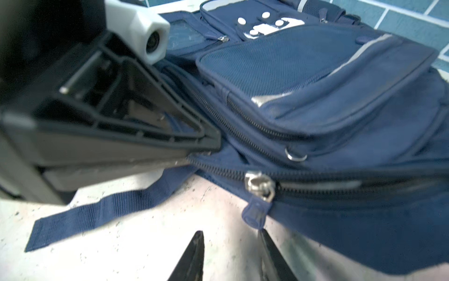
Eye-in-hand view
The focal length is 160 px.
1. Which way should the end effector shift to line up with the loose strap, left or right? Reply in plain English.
To bring the tool in line with the loose strap, nudge it left.
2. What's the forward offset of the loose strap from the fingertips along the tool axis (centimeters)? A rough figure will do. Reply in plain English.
Measured along the approach axis, the fingertips are short of the loose strap by 4 centimetres.
